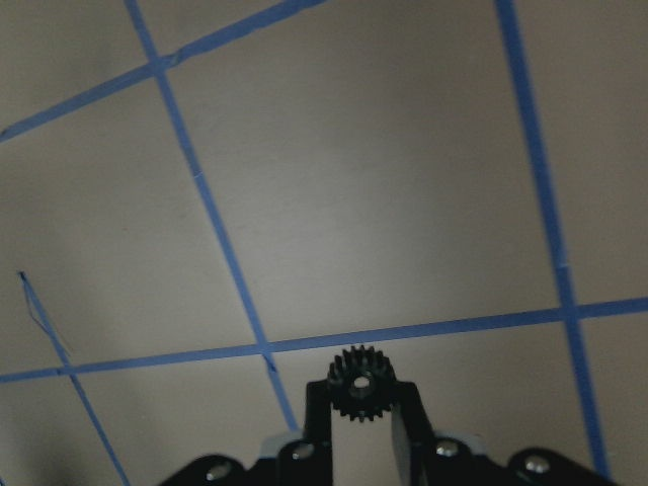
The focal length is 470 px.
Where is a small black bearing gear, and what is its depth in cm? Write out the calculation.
Location: (360, 379)
Endpoints: (358, 349), (365, 417)
Span in the image = √((365 - 358)² + (417 - 349)²) = 68 px
Real span ≈ 2.2 cm
Distance from the camera = focal length · real span / span in the image = 470 · 2.2 / 68 = 15.2 cm
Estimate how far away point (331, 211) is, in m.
0.341
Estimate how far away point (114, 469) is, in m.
0.535
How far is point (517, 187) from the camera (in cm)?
29.5
